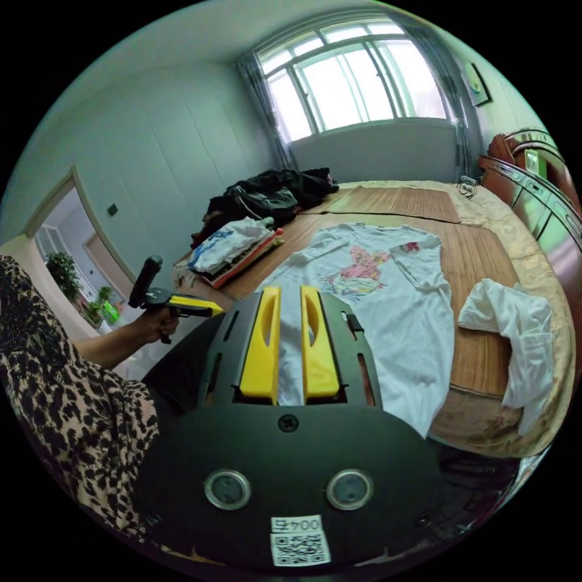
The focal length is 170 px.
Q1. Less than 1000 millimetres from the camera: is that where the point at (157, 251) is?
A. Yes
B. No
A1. B.

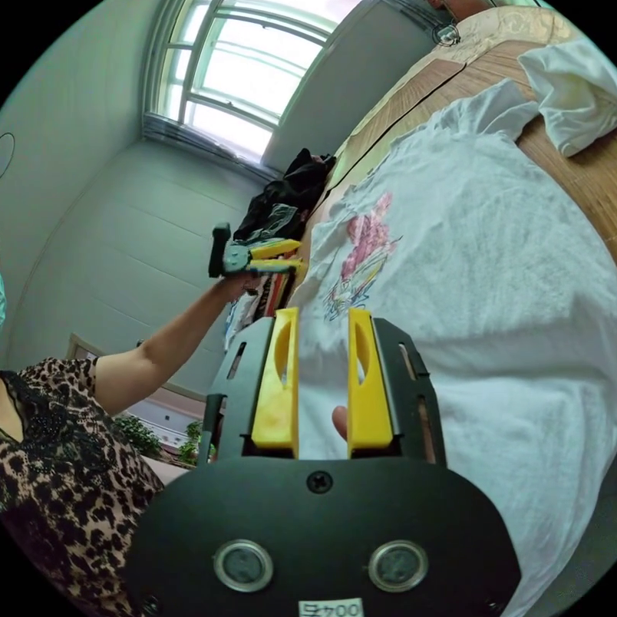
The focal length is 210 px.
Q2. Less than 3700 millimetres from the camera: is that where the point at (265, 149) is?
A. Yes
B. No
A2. A.

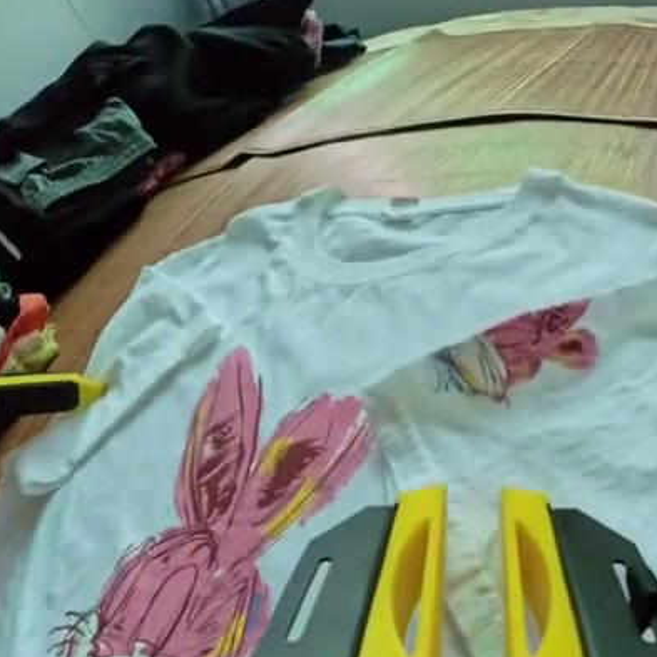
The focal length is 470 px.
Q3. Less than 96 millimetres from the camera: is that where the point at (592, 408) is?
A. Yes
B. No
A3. B.

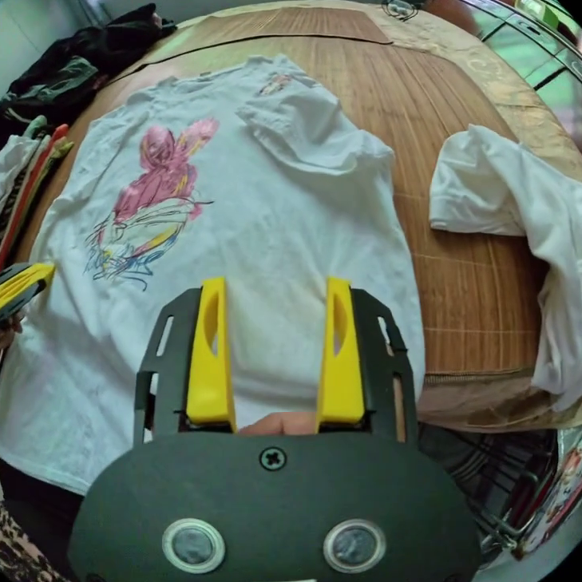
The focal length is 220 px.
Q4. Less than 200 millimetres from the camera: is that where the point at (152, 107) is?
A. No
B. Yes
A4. A.

